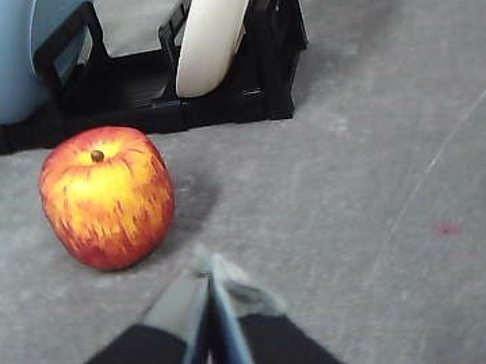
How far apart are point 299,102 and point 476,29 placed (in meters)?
0.141

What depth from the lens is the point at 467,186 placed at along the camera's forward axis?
0.322m

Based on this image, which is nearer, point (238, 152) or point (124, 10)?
point (238, 152)

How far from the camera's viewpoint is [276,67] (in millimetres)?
408

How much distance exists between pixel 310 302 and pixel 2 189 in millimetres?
269

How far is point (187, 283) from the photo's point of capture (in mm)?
113

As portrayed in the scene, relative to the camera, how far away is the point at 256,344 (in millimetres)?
92

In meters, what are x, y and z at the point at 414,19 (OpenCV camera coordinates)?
(0.137, -0.130, 0.490)

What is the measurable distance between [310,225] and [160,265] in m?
0.085

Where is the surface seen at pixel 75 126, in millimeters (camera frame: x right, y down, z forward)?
(-130, -43, 466)

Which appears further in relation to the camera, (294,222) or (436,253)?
(294,222)

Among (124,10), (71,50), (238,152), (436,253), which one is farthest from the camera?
(124,10)

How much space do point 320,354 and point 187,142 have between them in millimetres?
350

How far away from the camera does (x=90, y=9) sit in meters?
0.513

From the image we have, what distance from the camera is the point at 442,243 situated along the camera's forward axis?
0.296m

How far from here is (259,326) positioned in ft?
0.321

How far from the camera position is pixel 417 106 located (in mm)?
393

